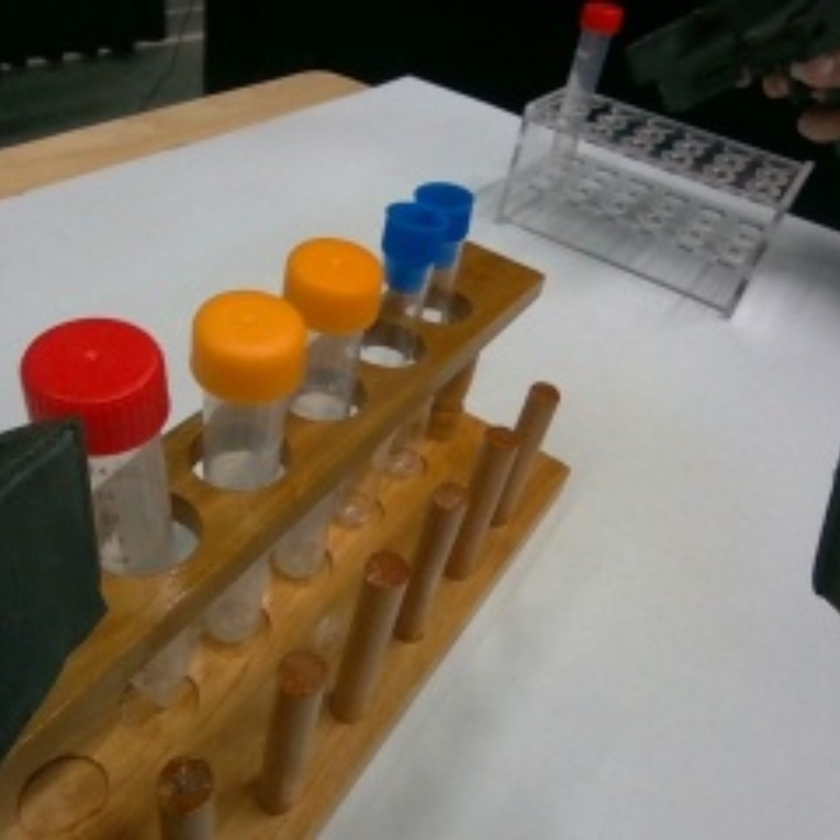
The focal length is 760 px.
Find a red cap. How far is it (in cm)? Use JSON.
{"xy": [92, 379], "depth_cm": 11.6}
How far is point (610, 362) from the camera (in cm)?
38.0
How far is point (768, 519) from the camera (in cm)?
30.9
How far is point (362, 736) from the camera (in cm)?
19.8
